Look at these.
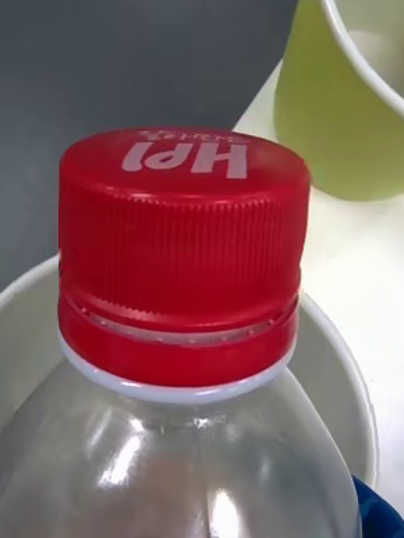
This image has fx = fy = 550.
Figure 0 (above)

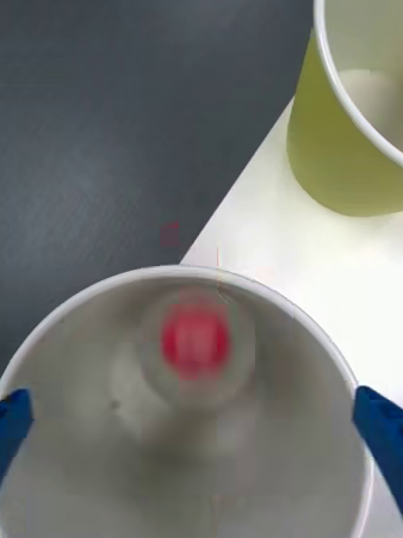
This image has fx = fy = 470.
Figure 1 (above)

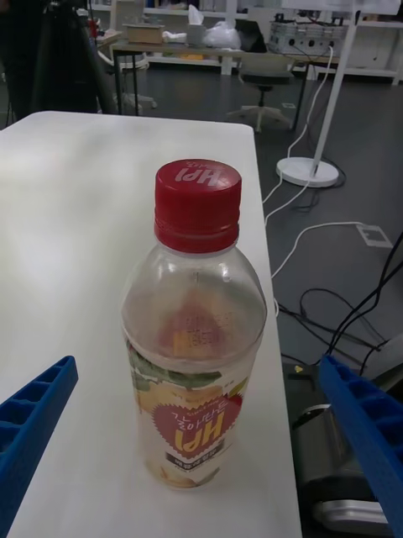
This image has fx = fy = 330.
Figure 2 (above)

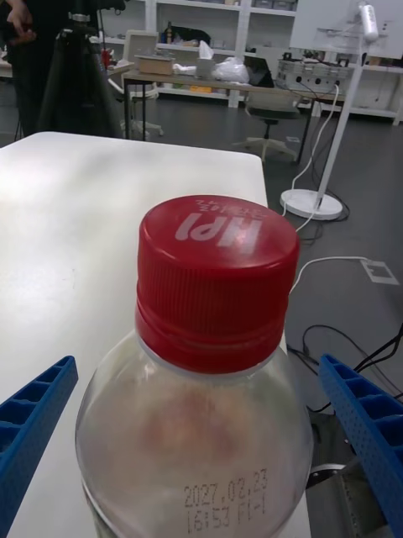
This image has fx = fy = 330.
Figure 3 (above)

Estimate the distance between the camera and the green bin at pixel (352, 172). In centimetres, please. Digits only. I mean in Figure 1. 32.6
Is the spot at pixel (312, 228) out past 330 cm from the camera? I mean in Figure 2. no
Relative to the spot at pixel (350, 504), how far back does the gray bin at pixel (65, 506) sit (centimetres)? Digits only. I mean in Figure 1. 4.5
